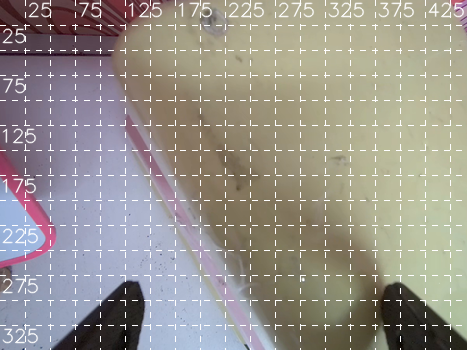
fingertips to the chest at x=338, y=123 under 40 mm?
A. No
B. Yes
A. No
